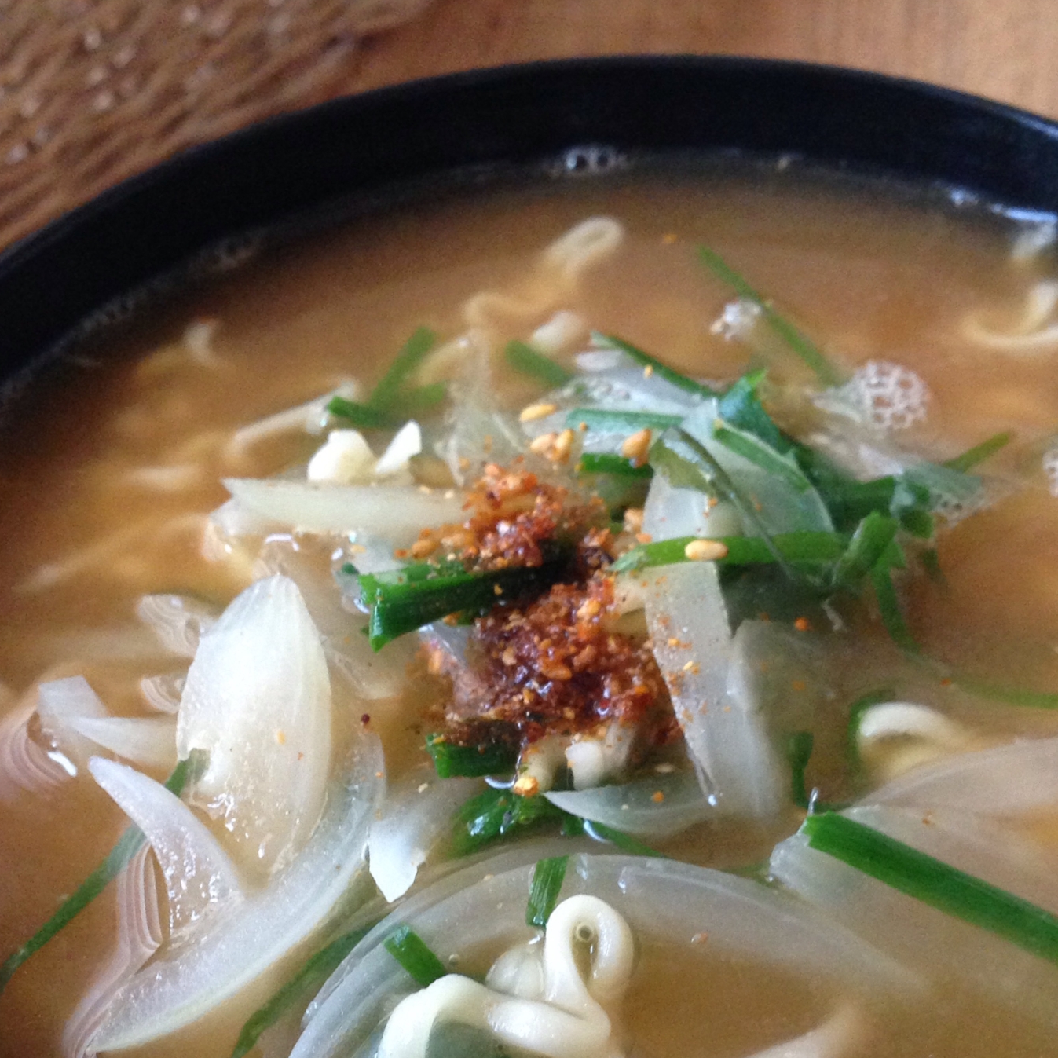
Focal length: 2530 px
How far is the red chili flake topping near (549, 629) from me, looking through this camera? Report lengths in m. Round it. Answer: ~0.26 metres.
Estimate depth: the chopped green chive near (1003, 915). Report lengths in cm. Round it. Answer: ~24 centimetres.
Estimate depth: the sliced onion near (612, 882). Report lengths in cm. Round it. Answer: ~24 centimetres.
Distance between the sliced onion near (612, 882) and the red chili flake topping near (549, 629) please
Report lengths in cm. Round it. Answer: ~3 centimetres.
